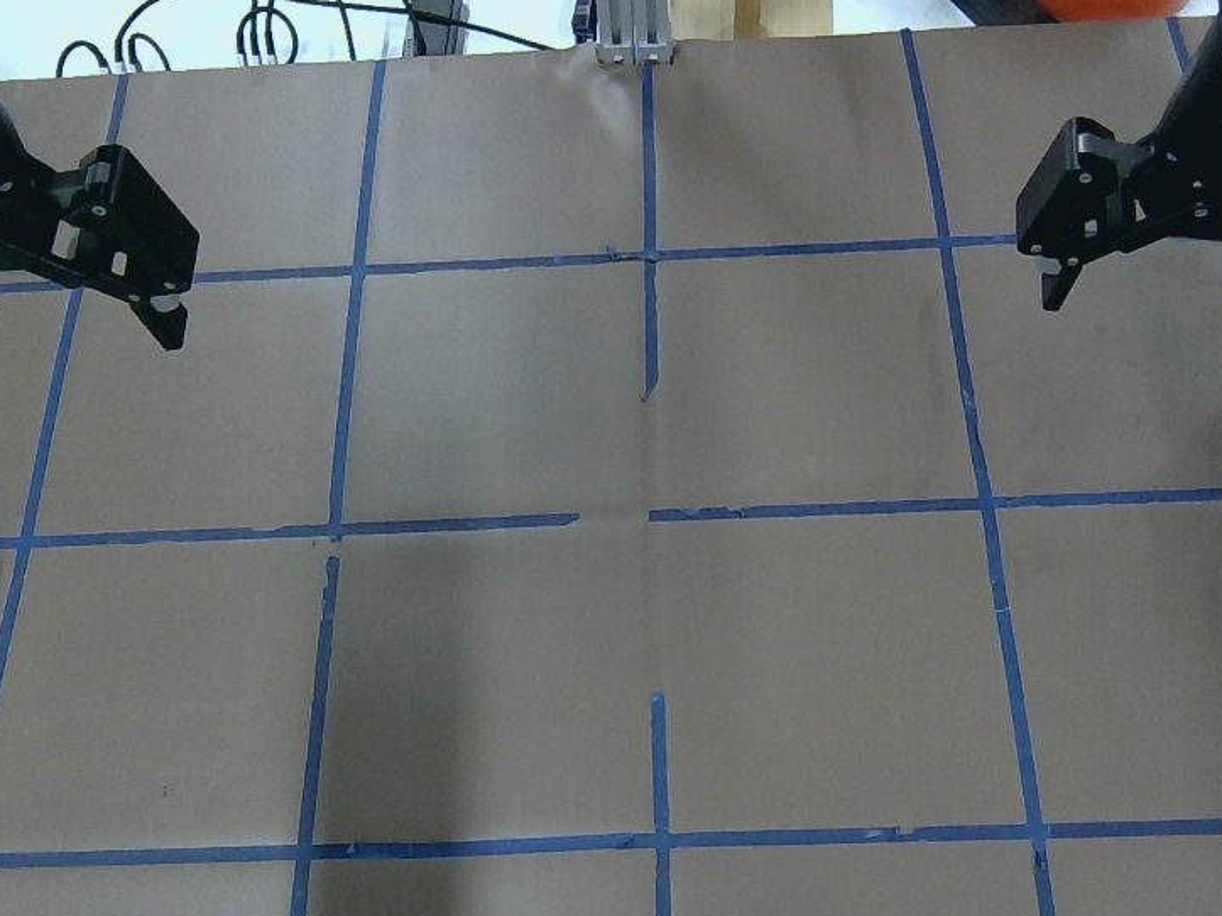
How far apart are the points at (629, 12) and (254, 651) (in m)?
0.62
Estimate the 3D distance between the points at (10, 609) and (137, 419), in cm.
17.5
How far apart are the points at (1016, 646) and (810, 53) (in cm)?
57.2
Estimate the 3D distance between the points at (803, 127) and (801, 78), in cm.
5.1
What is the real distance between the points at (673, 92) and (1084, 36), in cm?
37.1
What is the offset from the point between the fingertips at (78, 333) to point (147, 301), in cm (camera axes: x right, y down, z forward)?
4.6, -0.7, -3.6
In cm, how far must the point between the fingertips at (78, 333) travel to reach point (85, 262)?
7.8
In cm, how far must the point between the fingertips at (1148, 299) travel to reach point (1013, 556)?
31.9
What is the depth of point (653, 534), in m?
0.87
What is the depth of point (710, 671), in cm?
83.4
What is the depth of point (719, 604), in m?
0.85
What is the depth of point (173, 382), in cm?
95.7
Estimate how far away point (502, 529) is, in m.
0.89
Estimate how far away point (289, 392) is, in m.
0.95
